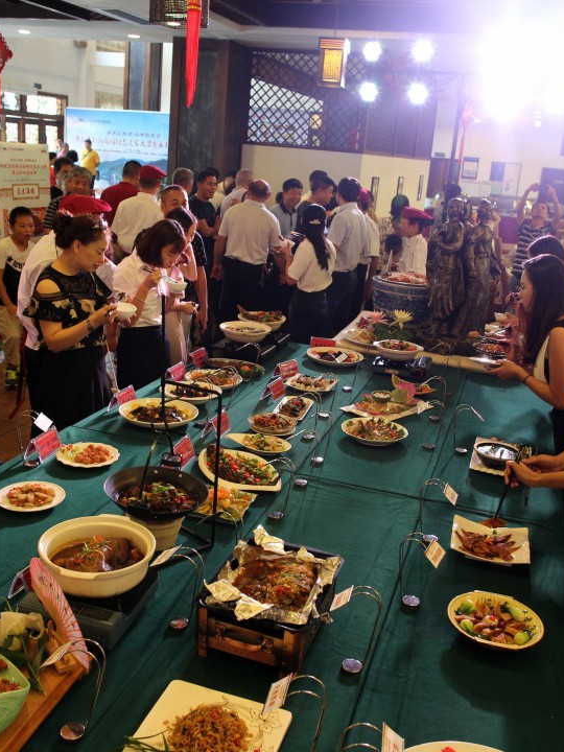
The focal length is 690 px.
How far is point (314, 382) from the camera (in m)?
3.400
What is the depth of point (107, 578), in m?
1.622
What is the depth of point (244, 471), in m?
2.372
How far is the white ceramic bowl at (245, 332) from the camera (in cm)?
410.5
